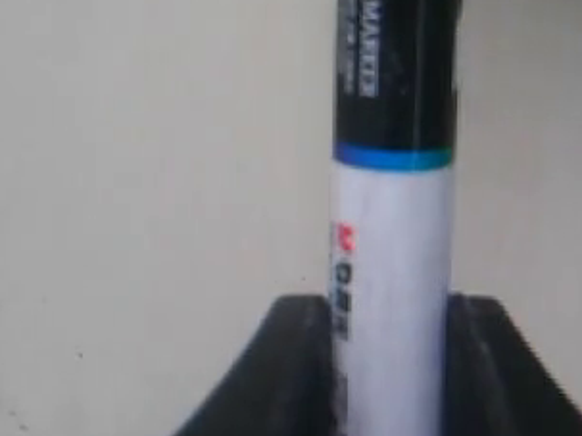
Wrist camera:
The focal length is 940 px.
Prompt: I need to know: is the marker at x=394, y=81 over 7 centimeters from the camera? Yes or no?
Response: yes

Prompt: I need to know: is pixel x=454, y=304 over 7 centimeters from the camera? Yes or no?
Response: yes

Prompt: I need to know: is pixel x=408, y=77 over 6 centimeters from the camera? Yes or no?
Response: yes

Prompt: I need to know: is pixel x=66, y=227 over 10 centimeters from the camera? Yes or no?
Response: yes

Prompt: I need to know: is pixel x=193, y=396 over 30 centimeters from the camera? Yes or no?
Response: no

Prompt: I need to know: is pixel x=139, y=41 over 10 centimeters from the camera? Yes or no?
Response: yes

